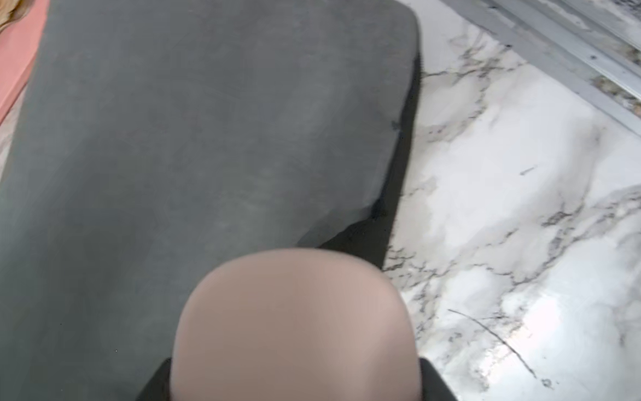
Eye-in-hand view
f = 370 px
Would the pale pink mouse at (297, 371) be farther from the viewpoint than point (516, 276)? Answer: No
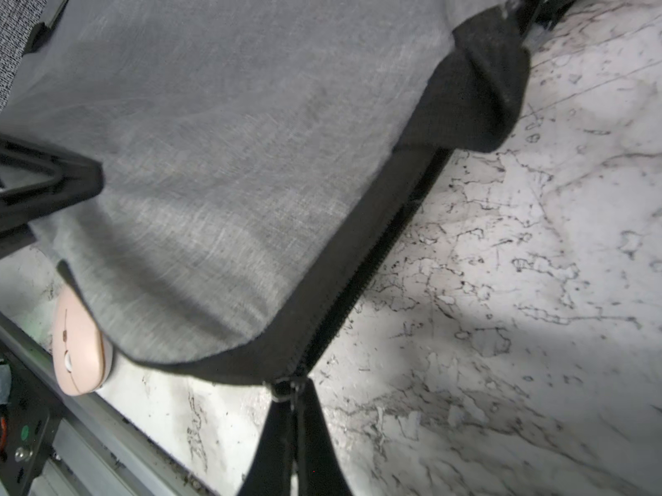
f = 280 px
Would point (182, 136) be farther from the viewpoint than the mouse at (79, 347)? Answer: No
